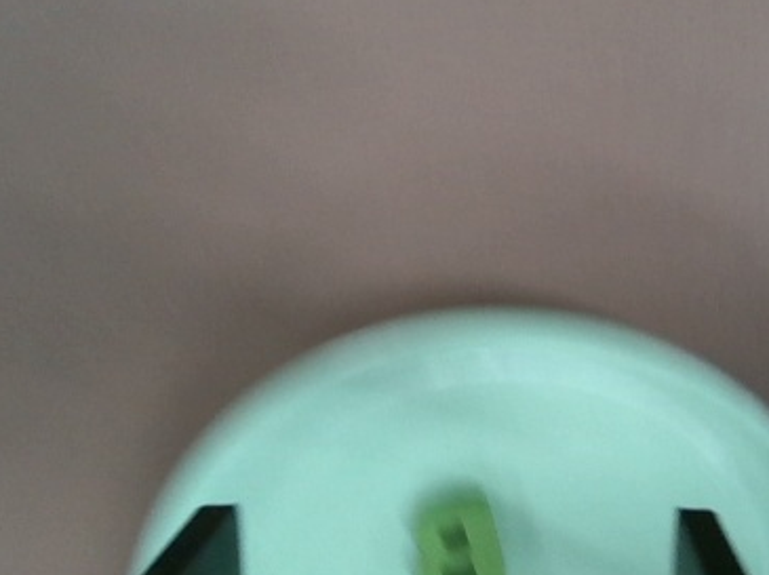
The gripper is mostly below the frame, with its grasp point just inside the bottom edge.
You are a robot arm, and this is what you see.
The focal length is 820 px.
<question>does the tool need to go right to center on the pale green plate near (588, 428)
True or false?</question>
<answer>true</answer>
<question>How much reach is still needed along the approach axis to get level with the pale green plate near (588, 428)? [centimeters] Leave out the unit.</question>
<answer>6.2</answer>
